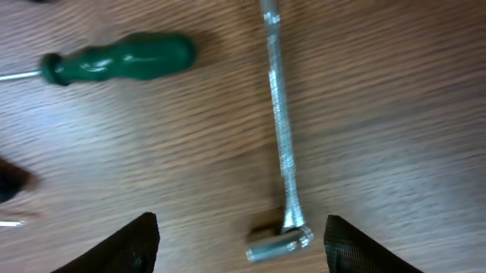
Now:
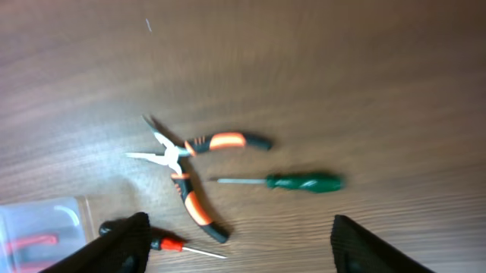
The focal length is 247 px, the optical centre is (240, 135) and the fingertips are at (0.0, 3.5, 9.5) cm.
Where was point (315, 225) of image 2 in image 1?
[168, 145]
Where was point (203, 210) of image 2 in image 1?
out of view
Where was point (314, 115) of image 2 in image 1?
out of view
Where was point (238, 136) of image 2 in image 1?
out of view
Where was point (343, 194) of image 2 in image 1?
[207, 78]
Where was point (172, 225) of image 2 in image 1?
out of view
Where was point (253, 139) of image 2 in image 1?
out of view
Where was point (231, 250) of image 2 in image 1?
[37, 208]
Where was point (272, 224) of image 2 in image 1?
[93, 154]
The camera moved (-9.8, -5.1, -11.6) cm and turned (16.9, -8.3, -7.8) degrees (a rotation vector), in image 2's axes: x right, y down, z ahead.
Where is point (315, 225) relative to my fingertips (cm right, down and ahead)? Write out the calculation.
Same point in image 1: (168, 145)
Lens distortion: small
Without the rotation = (168, 145) rotated by (-16.9, 8.3, 7.8) degrees = (197, 211)
Parallax in x = 197 - 315 = -118 px
Pixels from centre = 197 - 240 = -43 px
Depth = (focal length · move right - pixels from centre · move ahead) / parallax = (247 · (-9.8) - (-43) · (-11.6)) / (-118) = (-2420.6 - 498.8) / (-118) = -2919.4 / (-118) = 24.7 cm
Right of the camera = (x - centre x) · depth / focal length = (315 - 240) · 24.7 / 247 = 7.5 cm
Down from the camera = (y - centre y) · depth / focal length = (225 - 135) · 24.7 / 247 = 9.0 cm
From the fingertips = (right, down, depth) - fingertips = (7.5, 9.0, 24.7) - (0.0, 3.5, 9.5) = (7.5, 5.5, 15.2) cm
If I closed now, would that point be between the fingertips? no
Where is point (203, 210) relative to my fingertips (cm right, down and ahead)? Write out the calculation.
Same point in image 1: out of view, so can't triangulate
Depth ≈ 26.0 cm
Right of the camera = (x - centre x) · depth / focal length = (203 - 240) · 26.0 / 247 = -3.9 cm
Down from the camera = (y - centre y) · depth / focal length = (210 - 135) · 26.0 / 247 = 7.9 cm
From the fingertips = (right, down, depth) - fingertips = (-3.9, 7.9, 26.0) - (0.0, 3.5, 9.5) = (-3.9, 4.4, 16.5) cm
If I closed now, would that point be between the fingertips? no
